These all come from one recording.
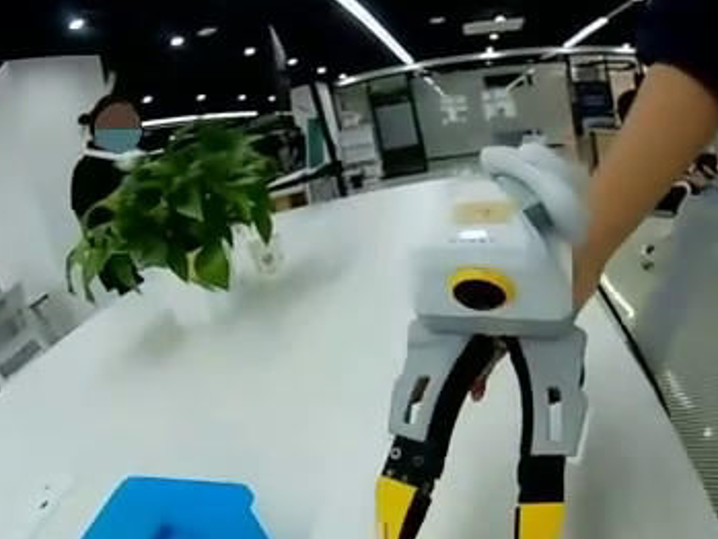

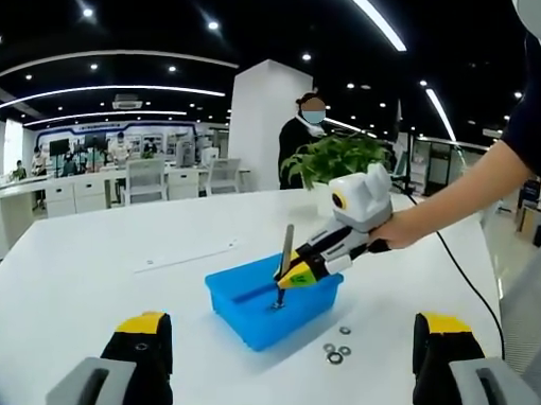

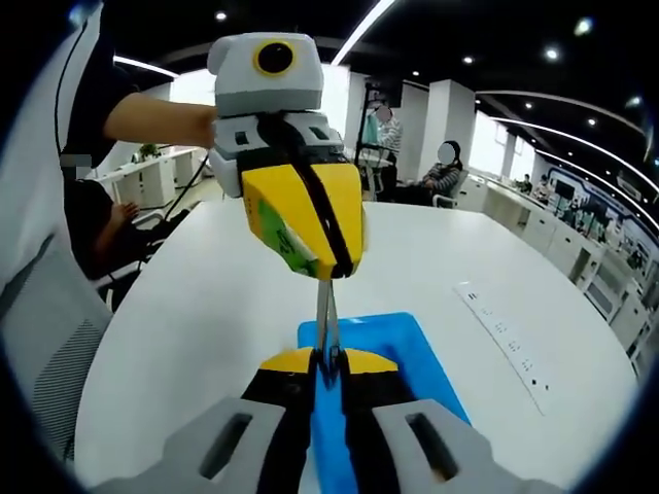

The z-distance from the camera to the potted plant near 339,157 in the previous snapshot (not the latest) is 0.730 meters.
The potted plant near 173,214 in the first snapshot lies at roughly 0.617 meters from the camera.
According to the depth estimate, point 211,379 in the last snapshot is 0.171 meters from the camera.
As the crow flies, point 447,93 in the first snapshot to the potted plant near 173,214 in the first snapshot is 5.467 meters.
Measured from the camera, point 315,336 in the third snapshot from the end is 0.556 meters away.
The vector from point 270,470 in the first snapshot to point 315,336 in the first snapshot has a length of 0.247 meters.
